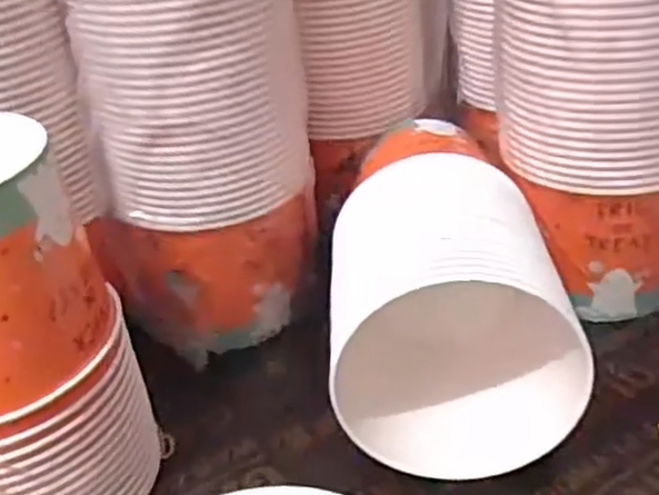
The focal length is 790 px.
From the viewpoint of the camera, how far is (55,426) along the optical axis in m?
0.485

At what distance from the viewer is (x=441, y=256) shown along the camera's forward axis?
54.2cm

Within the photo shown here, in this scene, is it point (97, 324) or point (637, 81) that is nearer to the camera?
point (97, 324)

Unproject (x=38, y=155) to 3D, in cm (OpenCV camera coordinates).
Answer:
(-16.6, -5.3, 44.6)

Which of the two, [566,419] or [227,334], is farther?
[227,334]

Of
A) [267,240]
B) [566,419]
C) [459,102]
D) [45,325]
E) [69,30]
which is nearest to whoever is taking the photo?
[45,325]

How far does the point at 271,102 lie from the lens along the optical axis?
0.617 meters

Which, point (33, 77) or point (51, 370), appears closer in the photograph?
point (51, 370)

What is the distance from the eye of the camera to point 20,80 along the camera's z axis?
22.49 inches

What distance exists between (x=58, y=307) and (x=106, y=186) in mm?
182

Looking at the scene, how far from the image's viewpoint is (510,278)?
50.3 cm

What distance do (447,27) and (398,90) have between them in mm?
93

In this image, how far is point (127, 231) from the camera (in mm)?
650

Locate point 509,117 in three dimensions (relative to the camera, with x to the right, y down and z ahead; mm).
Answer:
(145, -105, 632)

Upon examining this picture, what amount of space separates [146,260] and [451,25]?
0.366 metres

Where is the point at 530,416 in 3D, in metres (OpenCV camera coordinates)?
(0.132, 0.110, 0.526)

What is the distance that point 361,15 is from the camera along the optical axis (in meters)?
0.666

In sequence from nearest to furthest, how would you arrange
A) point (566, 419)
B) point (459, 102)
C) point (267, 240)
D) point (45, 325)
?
point (45, 325)
point (566, 419)
point (267, 240)
point (459, 102)

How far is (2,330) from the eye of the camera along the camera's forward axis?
17.44 inches

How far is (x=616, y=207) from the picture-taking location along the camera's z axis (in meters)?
0.617

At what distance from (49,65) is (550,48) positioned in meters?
0.370

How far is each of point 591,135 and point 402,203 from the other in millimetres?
147

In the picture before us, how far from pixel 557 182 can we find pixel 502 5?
0.473 feet
